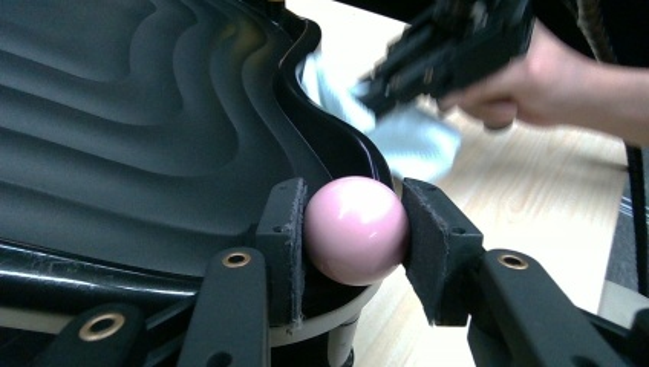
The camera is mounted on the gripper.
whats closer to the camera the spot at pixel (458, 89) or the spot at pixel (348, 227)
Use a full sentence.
Between the spot at pixel (458, 89) and the spot at pixel (348, 227), the one more in the foreground is the spot at pixel (348, 227).
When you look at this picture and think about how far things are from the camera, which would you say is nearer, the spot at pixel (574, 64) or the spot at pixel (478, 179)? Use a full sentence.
Of the two, the spot at pixel (574, 64) and the spot at pixel (478, 179), the one nearest the camera is the spot at pixel (574, 64).
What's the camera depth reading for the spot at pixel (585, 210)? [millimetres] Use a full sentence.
Judging by eye, the spot at pixel (585, 210) is 287 mm from the camera.
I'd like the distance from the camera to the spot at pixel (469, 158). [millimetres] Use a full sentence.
The distance from the camera to the spot at pixel (469, 158) is 327 mm.
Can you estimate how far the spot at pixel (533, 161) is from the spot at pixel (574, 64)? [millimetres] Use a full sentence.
In the real scene, the spot at pixel (574, 64) and the spot at pixel (533, 161) are separated by 119 mm, point to point.
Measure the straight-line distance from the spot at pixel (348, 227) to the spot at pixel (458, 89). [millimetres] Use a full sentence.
The real-world distance between the spot at pixel (348, 227) and the spot at pixel (458, 89) is approximately 173 mm.
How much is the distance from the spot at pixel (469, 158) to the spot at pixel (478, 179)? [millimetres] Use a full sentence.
The distance separating the spot at pixel (469, 158) and the spot at pixel (478, 179) is roughly 30 mm.
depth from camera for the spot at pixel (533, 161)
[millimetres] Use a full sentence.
The estimated depth of the spot at pixel (533, 161) from the camera is 328 mm.
